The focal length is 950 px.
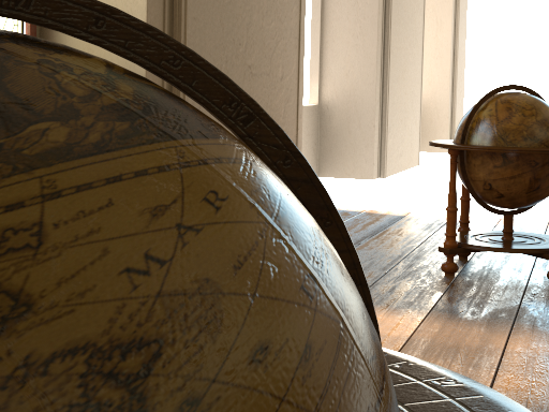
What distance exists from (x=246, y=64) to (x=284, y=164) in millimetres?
7993

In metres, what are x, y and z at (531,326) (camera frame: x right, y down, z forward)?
(1.51, 0.71, 5.52)

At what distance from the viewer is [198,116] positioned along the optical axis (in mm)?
851

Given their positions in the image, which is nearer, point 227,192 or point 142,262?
point 142,262

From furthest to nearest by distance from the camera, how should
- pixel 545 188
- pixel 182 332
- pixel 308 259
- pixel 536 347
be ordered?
pixel 545 188 > pixel 536 347 > pixel 308 259 > pixel 182 332

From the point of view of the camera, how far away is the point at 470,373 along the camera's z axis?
4.58 metres

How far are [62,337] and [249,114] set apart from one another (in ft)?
1.57

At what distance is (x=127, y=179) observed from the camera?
68 cm

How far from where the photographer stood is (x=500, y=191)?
6960 mm

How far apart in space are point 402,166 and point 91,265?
634 inches

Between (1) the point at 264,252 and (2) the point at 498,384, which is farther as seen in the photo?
(2) the point at 498,384

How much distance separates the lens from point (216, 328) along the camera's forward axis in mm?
646

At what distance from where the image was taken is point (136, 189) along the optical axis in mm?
677

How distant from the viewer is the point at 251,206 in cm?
76

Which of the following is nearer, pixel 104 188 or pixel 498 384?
pixel 104 188

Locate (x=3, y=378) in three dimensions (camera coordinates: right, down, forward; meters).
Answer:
(-0.15, 0.10, 0.56)

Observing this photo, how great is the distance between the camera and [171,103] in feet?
2.71

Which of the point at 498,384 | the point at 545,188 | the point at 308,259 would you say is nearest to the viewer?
the point at 308,259

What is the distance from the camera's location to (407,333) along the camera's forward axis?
17.6ft

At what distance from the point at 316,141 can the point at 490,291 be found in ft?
28.2

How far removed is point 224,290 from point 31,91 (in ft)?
0.68

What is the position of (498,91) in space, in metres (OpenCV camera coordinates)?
(1.70, -0.87, 7.10)
